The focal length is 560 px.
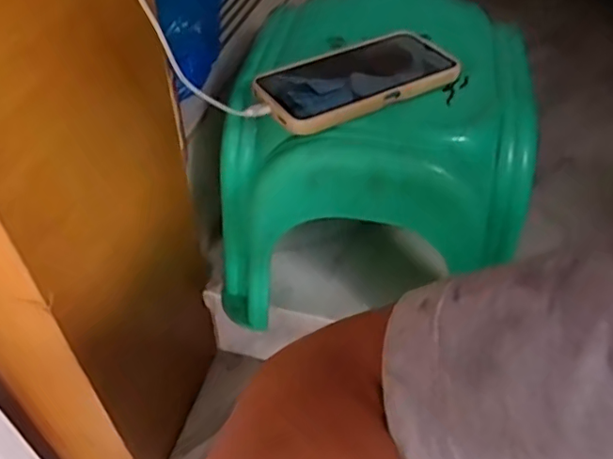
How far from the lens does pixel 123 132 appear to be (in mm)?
390

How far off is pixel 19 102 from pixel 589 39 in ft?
2.912

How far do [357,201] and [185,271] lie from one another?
233 mm

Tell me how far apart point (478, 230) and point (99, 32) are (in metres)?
0.290

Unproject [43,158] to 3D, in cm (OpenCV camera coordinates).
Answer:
(-14.6, -3.9, 31.1)

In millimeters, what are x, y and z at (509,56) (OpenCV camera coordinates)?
(175, -149, 483)

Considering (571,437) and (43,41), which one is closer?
(571,437)

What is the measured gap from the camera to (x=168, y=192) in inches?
19.07

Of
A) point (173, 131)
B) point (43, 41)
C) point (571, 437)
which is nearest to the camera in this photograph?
point (571, 437)

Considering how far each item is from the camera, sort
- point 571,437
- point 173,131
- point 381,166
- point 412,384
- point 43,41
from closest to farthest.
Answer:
point 571,437, point 412,384, point 43,41, point 381,166, point 173,131

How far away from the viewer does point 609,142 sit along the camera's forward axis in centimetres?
67.3

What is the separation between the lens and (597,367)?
16.1 centimetres

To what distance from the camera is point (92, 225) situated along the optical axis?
383 mm

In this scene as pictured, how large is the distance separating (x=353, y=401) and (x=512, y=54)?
15.71 inches

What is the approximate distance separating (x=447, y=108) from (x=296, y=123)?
0.404 feet

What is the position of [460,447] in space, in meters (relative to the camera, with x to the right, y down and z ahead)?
(0.048, 0.068, 0.175)

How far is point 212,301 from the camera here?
59.9 cm

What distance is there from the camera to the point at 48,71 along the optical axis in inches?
11.83

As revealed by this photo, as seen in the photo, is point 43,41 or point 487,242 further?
point 487,242

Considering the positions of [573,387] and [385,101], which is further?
[385,101]

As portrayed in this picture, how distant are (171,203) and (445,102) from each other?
0.248 m

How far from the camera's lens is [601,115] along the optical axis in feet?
2.232

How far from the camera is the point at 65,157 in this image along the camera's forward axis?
12.97 inches
